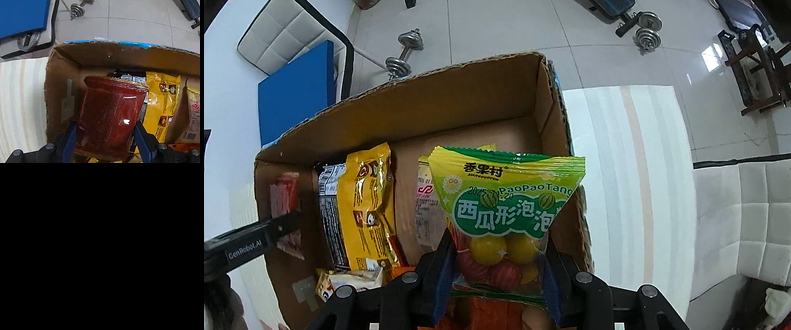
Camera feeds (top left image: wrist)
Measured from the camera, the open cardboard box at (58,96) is 12 cm away.
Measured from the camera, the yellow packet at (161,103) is 16 cm away.
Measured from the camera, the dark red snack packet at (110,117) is 10 cm away.
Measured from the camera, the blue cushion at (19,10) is 44 cm away.
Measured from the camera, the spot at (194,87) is 19 cm away.
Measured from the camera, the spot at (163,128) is 15 cm away.
